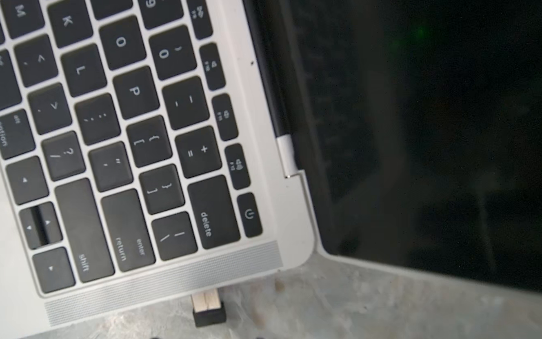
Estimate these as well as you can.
Input: Estimate the distance from the camera to the wireless mouse receiver at x=209, y=311. Give it in centimetres. Answer in a sentence.
Output: The wireless mouse receiver at x=209, y=311 lies at roughly 11.6 centimeters from the camera.
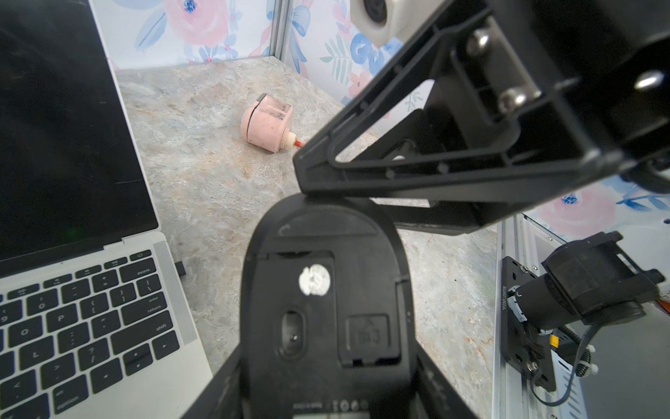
Input: Estimate the distance from the camera to the white sticker at x=314, y=279. Give it in centimetres. Answer in a sentence.
Output: The white sticker at x=314, y=279 lies at roughly 7.5 centimeters from the camera.
